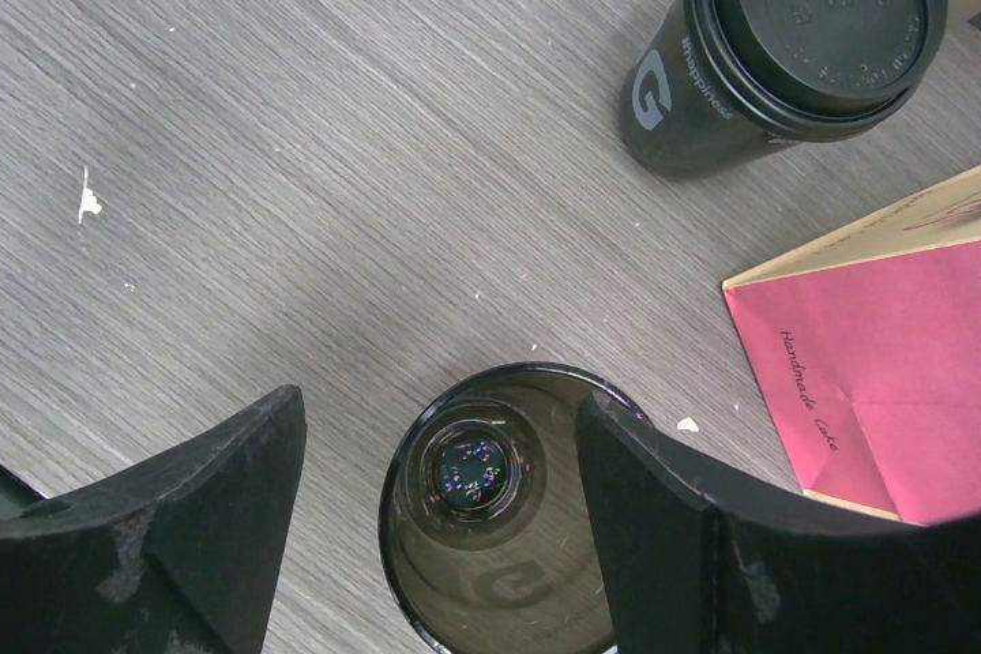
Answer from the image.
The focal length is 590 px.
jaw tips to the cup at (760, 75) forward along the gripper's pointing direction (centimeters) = 10
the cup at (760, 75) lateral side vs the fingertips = right
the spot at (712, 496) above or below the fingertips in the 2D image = below
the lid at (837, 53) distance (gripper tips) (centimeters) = 17
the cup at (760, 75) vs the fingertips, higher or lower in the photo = higher
